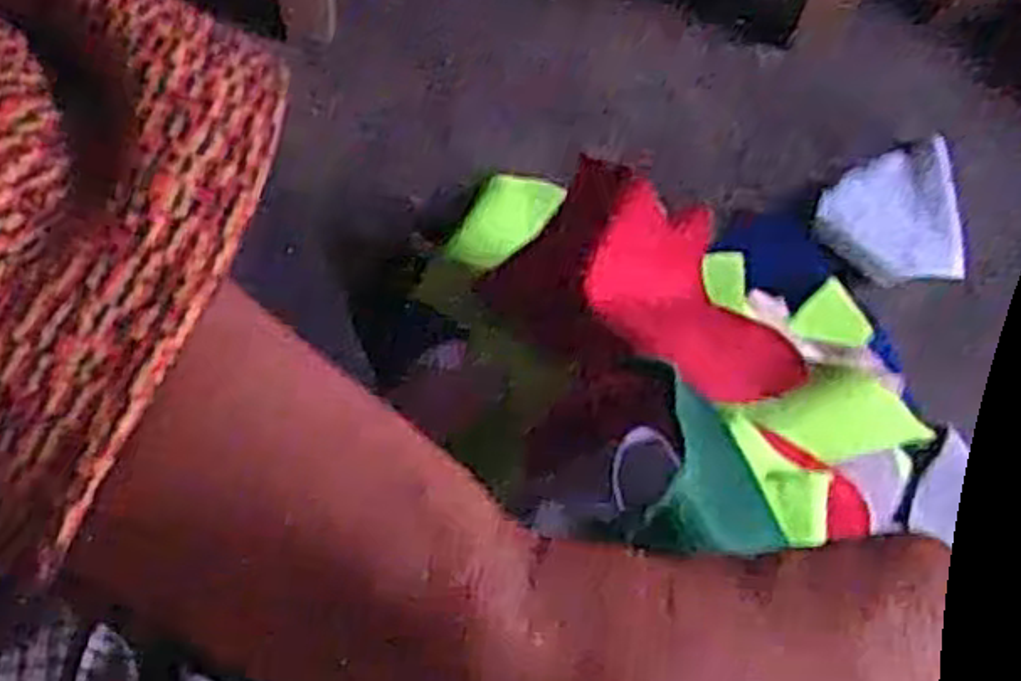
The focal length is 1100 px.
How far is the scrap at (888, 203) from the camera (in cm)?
71.1
